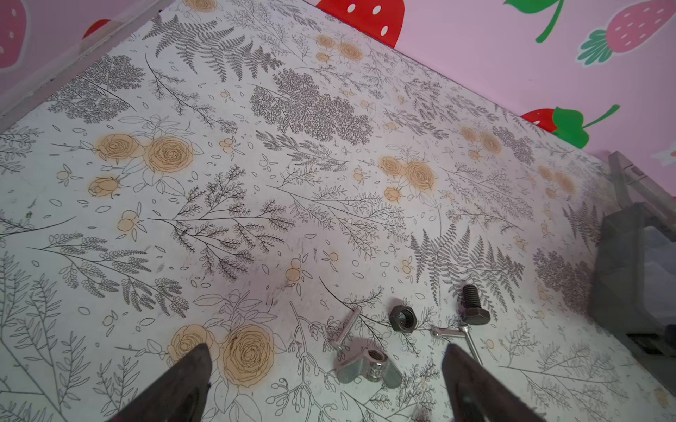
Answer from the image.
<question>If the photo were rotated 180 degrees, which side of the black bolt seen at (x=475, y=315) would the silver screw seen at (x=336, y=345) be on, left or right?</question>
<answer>right</answer>
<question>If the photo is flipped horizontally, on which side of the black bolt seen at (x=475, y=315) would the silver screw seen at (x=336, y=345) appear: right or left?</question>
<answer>right</answer>
